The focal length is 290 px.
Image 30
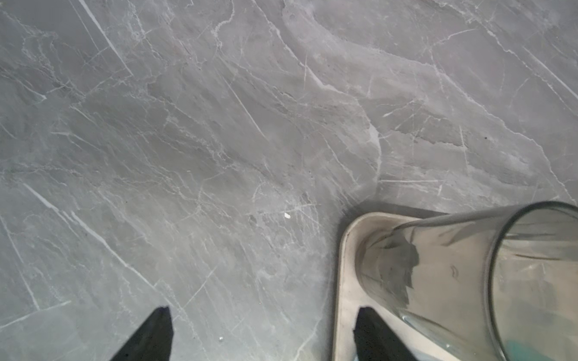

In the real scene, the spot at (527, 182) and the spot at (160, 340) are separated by 378 mm, point to point.
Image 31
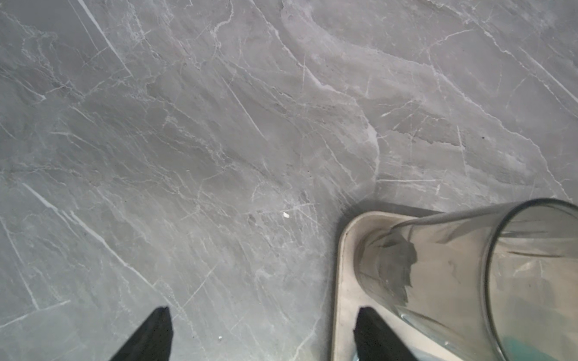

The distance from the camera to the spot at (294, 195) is 263 mm.
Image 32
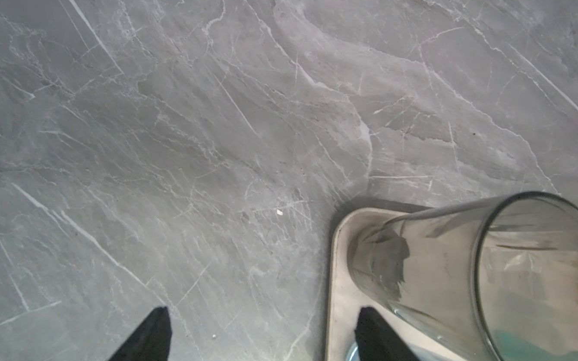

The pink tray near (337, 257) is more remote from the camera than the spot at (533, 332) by 87 mm.
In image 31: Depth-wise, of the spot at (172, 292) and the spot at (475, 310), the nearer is the spot at (475, 310).
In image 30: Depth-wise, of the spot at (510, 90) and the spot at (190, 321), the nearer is the spot at (190, 321).
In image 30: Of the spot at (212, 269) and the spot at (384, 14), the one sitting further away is the spot at (384, 14).
